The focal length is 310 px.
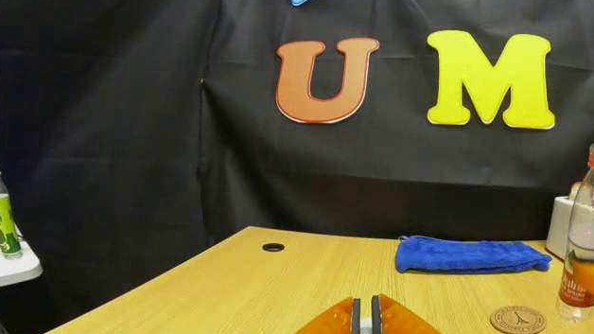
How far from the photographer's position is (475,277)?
45.9 centimetres

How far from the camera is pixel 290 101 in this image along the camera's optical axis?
843 millimetres

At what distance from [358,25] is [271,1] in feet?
1.132

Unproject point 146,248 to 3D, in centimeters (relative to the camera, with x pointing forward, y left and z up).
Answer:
(77.4, 45.2, -25.3)

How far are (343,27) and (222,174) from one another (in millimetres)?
623

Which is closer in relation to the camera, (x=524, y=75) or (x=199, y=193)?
(x=524, y=75)

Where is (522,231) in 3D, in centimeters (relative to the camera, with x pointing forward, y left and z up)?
(57.4, -54.5, -18.2)

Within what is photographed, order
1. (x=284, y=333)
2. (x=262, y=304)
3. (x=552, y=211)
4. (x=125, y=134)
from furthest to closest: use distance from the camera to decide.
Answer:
1. (x=125, y=134)
2. (x=552, y=211)
3. (x=262, y=304)
4. (x=284, y=333)

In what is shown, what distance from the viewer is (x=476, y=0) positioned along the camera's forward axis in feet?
2.031

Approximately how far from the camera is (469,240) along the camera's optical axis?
63.4cm

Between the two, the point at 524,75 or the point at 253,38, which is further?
the point at 253,38

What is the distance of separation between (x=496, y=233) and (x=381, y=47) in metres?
0.637

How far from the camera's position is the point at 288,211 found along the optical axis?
2.772 feet

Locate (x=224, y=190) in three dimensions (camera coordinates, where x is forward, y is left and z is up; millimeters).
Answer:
(938, 232, -82)

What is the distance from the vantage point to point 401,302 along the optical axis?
409 millimetres

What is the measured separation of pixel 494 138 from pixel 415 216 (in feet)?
0.963

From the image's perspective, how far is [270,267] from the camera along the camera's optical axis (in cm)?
56.1

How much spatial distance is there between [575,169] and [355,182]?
57.5 centimetres

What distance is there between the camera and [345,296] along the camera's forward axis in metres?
0.443

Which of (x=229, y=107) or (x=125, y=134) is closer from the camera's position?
(x=125, y=134)

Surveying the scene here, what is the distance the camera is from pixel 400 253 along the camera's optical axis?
580 millimetres

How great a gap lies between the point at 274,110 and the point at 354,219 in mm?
413

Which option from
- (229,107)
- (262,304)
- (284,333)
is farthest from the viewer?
(229,107)
